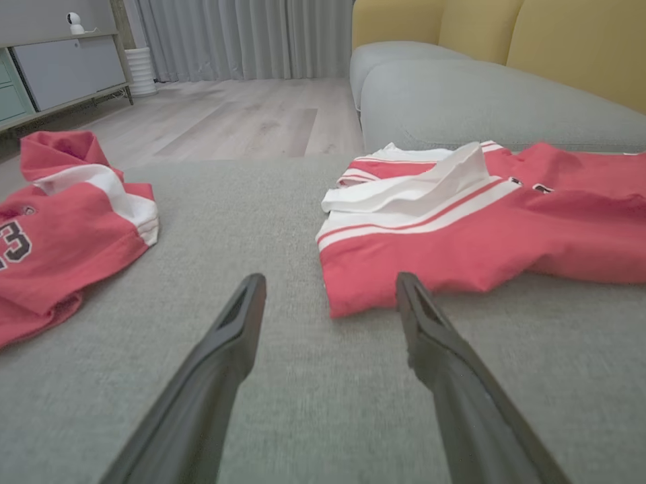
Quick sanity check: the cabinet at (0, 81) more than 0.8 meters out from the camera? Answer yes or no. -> Yes
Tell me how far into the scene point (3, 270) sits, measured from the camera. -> Depth: 18.9 centimeters.
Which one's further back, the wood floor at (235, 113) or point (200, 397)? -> The wood floor at (235, 113) is further away.
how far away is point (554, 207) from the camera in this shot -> Estimated at 22.4 centimeters.
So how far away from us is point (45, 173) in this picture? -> 27.2 centimeters from the camera.
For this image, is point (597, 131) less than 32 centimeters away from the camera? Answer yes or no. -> No
